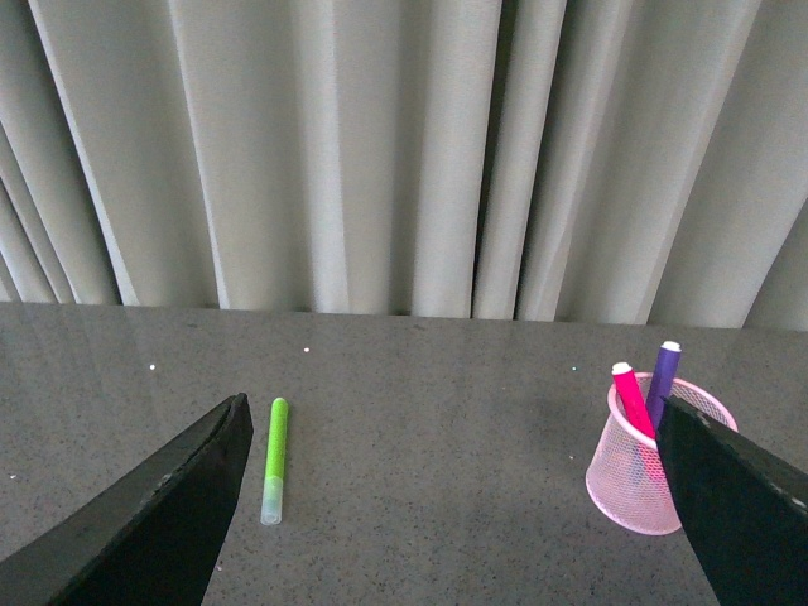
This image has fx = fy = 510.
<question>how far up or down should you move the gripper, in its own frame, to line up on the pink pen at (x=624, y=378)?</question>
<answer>The TCP, moving up or down in gripper coordinates to center on the pink pen at (x=624, y=378), needs to go 15.8 centimetres down.</answer>
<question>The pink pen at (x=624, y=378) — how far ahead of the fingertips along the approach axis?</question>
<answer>21.6 centimetres along the approach axis.</answer>
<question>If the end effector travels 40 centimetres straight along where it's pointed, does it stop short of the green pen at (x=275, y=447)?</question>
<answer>no</answer>
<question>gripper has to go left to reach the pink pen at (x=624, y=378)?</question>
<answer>no</answer>
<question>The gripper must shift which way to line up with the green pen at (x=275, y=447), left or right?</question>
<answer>Pretty sure it's left.</answer>
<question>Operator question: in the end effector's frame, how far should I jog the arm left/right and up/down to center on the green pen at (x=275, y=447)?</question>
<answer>It's 12.1 centimetres left and 25.7 centimetres down in the gripper's frame.</answer>
